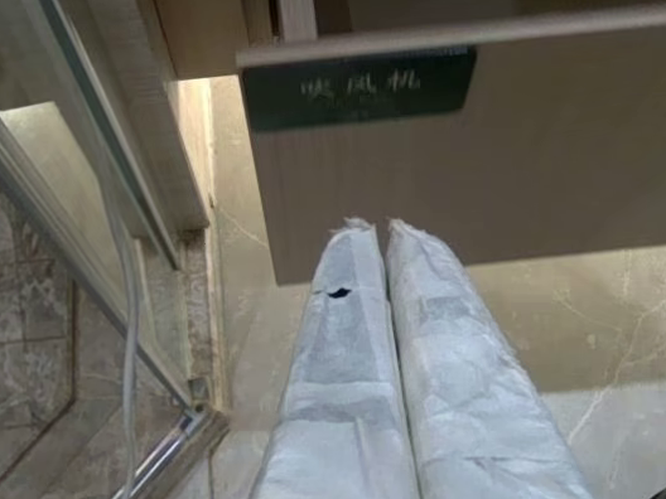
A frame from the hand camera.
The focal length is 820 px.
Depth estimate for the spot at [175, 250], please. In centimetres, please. 25.8 centimetres.
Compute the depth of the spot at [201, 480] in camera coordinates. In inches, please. It's roughly 9.4 inches from the lens.
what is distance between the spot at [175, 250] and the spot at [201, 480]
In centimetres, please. Just about 7.2 centimetres.
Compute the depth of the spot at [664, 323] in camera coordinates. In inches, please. Close to 10.2 inches.
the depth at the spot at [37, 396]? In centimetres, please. Depth: 24.6 centimetres.
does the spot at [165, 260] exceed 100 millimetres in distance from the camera Yes
